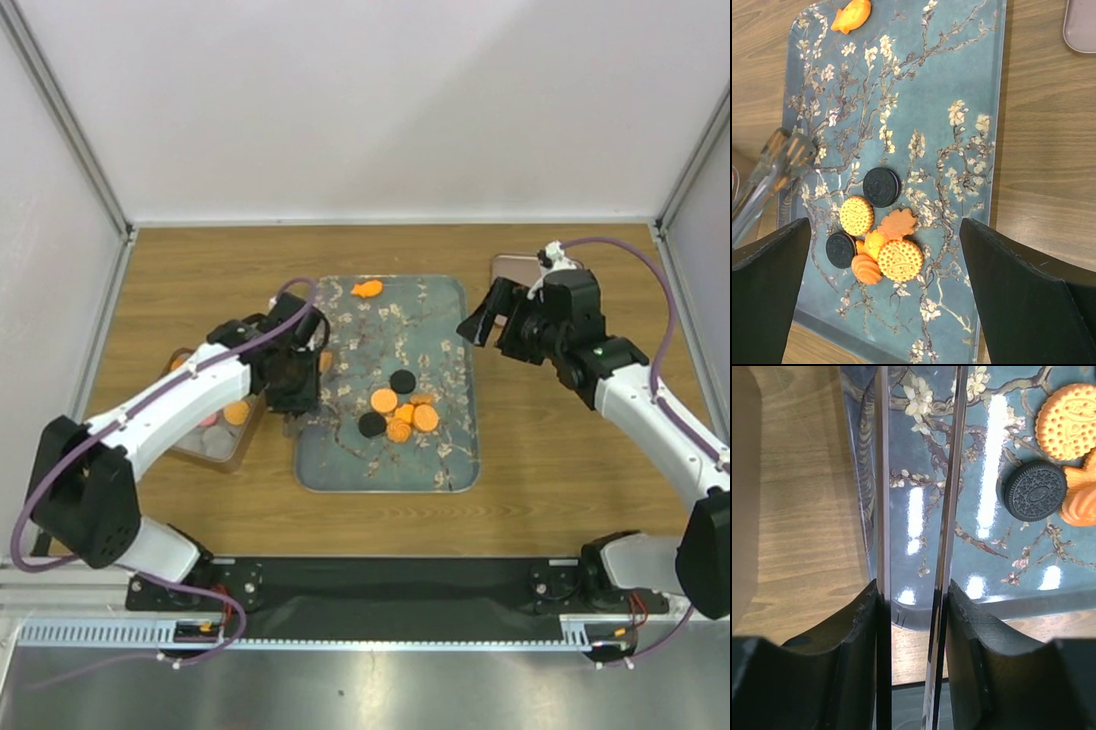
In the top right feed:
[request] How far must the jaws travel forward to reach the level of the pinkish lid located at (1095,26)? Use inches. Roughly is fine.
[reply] about 7 in
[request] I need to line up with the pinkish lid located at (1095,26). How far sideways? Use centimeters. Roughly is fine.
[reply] 17 cm right
